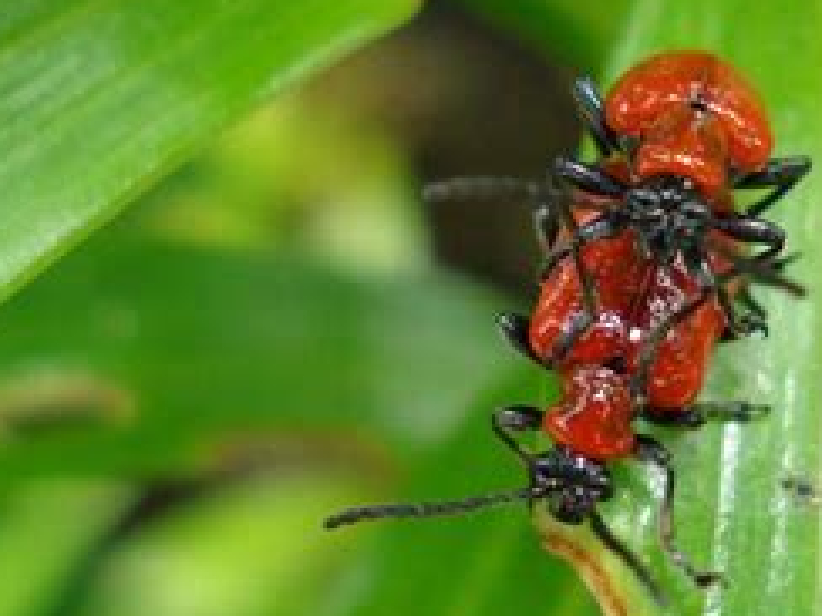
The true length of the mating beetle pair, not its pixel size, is 1.0 cm.
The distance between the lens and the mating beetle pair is 6.4 cm.
